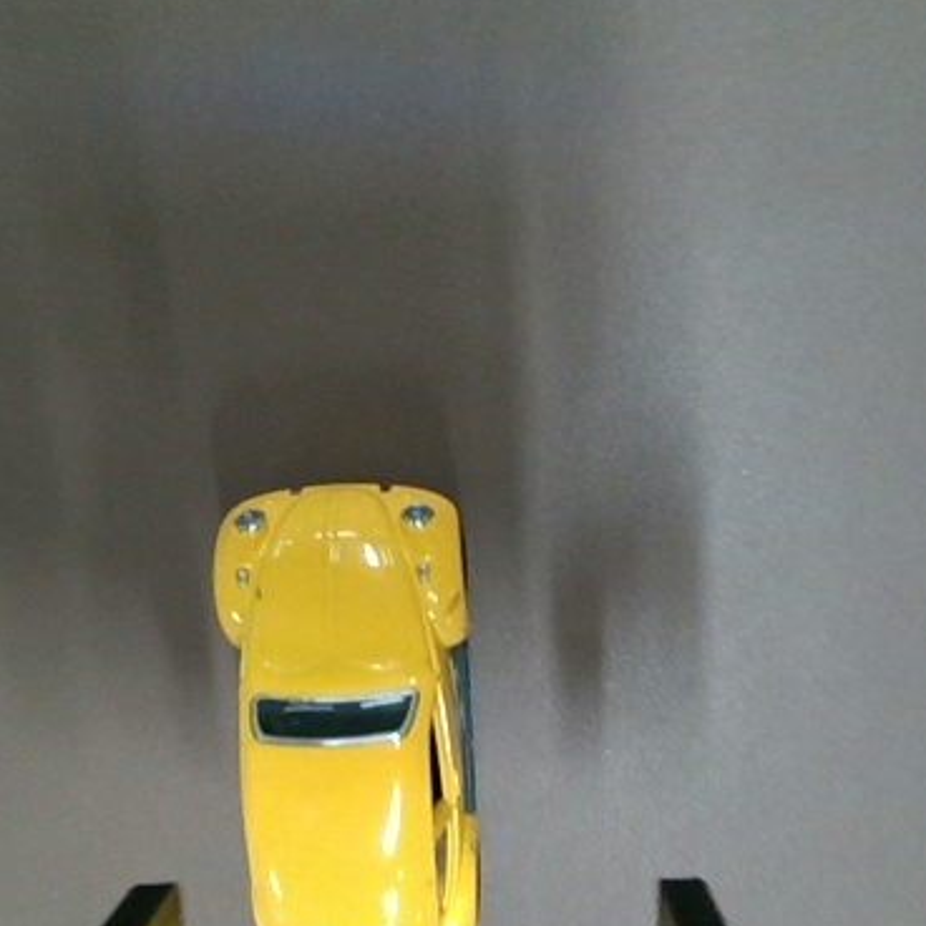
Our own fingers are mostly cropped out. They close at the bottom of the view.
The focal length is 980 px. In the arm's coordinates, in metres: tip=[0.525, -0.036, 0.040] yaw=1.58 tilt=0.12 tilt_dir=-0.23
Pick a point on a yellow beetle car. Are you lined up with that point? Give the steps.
Yellow beetle car: pixel (338, 580)
Spot straight below the gripper: (424, 895)
Error right in the image ≈ -0.014 m
Error up in the image ≈ 0.054 m
Image right, in the arm's axes = (cos(yaw), sin(yaw)) = (cos(1.58), sin(1.58)) = (-0.009, 1.000)
Image up, in the arm's axes = (-sin(yaw), cos(yaw)) = (-1.000, -0.009)
Move = error right * image right + error up * image up = -0.014 * (-0.009, 1.000) + 0.054 * (-1.000, -0.009) = (-0.054, -0.014) m
New position = tip + move = (0.525, -0.036) + (-0.054, -0.014) = (0.471, -0.050) m
Length of the move = sqrt((-0.054)^2 + (-0.014)^2) = 0.056 m
Lined up (within 0.02 m)? 0.056 >= 0.02, so no
